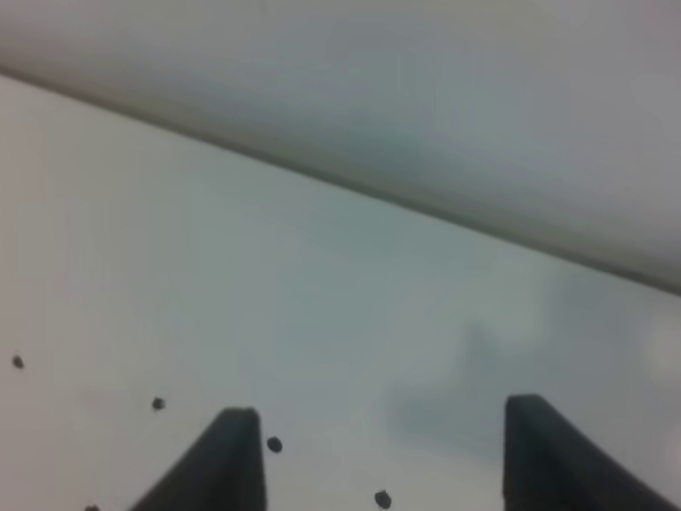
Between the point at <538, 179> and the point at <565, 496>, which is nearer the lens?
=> point at <565, 496>
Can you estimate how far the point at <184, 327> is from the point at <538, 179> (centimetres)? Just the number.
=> 30.0
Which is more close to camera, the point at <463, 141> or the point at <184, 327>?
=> point at <184, 327>
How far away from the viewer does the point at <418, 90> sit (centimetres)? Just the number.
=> 51.3
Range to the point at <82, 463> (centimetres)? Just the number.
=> 41.5
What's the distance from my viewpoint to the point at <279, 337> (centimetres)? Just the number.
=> 46.1
